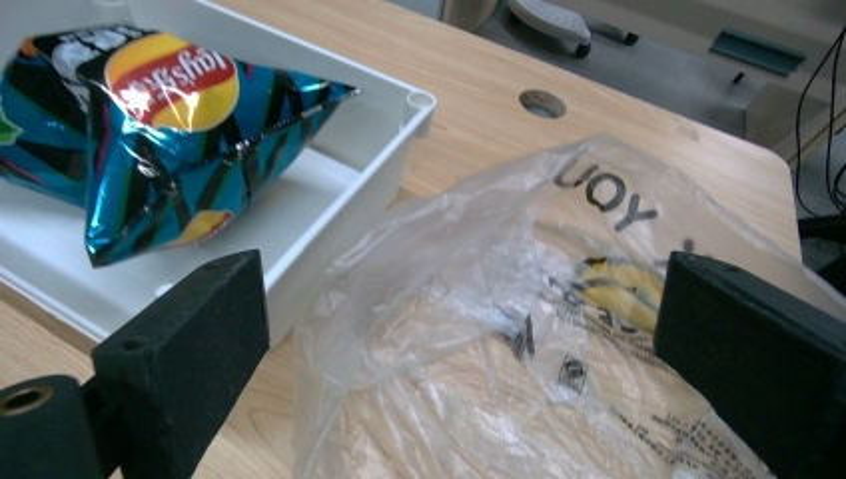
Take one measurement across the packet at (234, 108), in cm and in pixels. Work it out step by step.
Physical size ≈ 13.5 cm
Endpoints: (82, 147), (337, 82)
Size in pixels = √((337 − 82)² + (147 − 82)²) = 263 px
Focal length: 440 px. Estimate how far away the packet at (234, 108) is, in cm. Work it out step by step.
Distance from the camera = focal length × physical size ÷ size in pixels = 440 × 13.5 ÷ 263 = 22.6 cm
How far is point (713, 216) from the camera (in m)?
0.257
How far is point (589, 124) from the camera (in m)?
0.430
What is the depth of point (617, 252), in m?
0.295
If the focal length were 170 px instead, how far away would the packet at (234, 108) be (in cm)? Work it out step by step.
Distance from the camera = focal length × physical size ÷ size in pixels = 170 × 13.5 ÷ 263 = 8.7 cm
